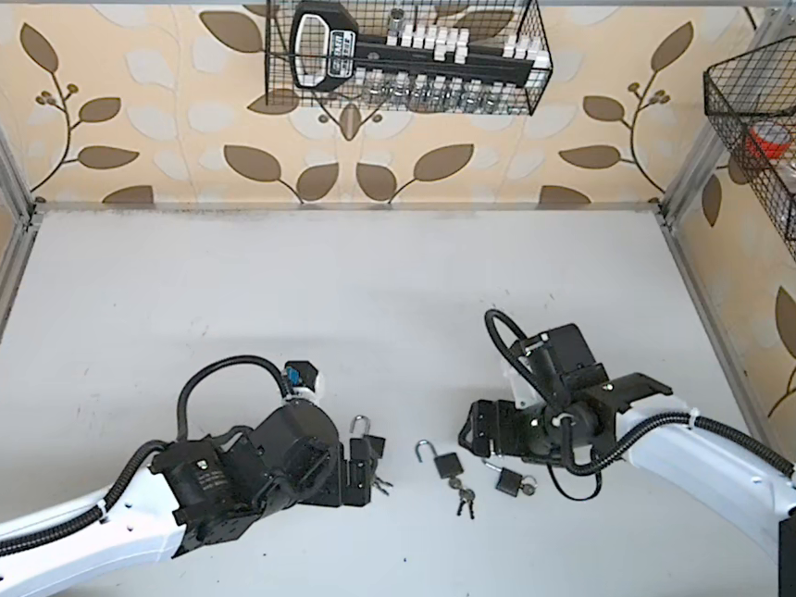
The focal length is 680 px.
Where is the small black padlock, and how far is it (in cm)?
(448, 465), 91.6 cm
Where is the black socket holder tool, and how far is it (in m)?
(431, 66), 0.833 m
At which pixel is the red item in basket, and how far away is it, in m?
(766, 140), 0.896 m
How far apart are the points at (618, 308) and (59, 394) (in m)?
0.879
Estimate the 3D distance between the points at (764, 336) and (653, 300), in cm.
15.9
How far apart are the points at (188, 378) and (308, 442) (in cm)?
20.2
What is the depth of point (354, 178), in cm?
122.2
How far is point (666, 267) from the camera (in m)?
1.148
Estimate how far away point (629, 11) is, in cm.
97.9
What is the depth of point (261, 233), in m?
1.227
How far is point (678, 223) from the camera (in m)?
1.253
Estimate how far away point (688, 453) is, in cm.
55.1
